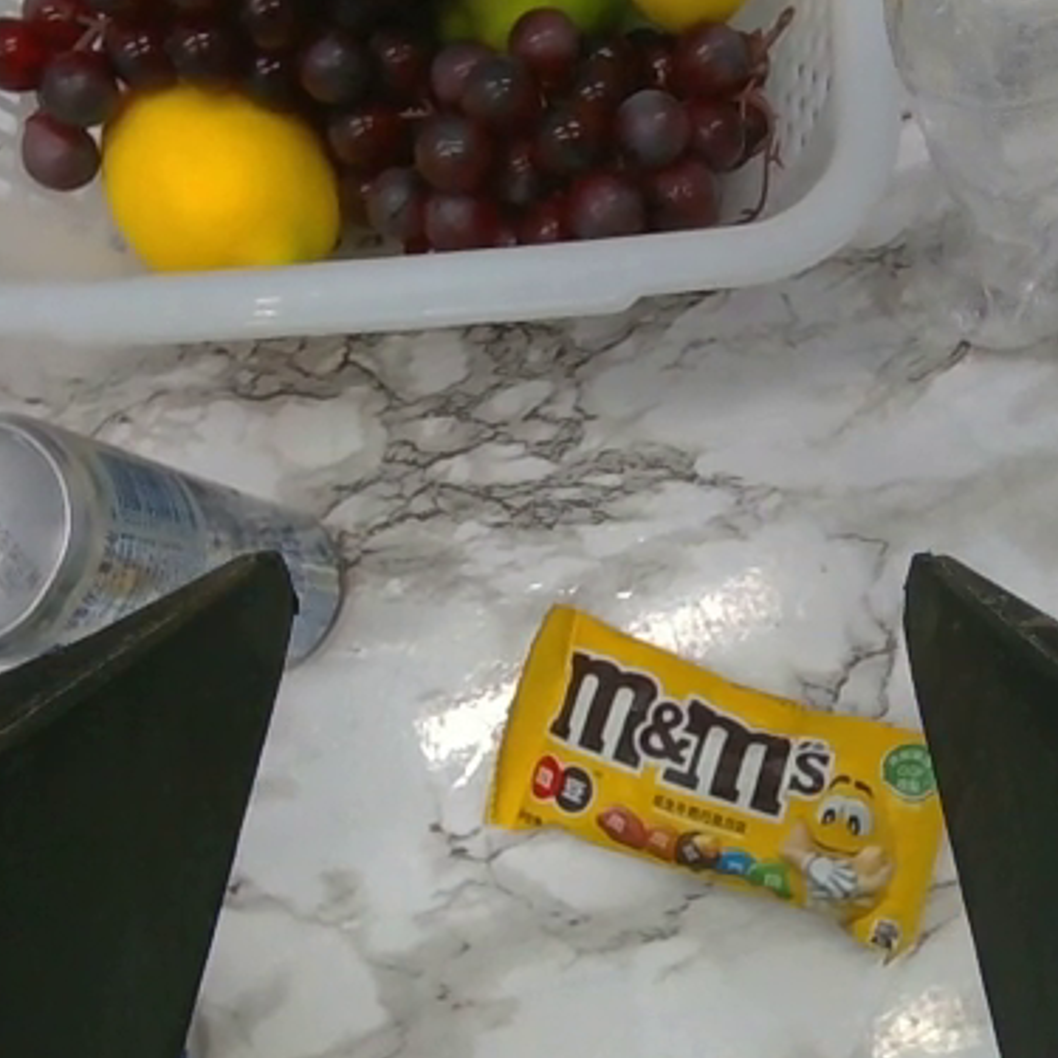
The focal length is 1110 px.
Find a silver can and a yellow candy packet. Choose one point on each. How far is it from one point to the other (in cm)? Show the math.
Silver can: at (21, 534), depth ≈ 21.9 cm
Yellow candy packet: at (672, 765), depth ≈ 30.2 cm
Gap across the image ≈ 15.0 cm
Depth gap = 30.2 - 21.9 = 8.3 cm
Straight-line distance = √(gap across the image² + depth gap²) = √(15.0² + 8.3²) = 17.1 cm
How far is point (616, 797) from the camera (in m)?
0.306
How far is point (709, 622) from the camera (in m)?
0.332
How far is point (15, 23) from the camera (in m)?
0.302
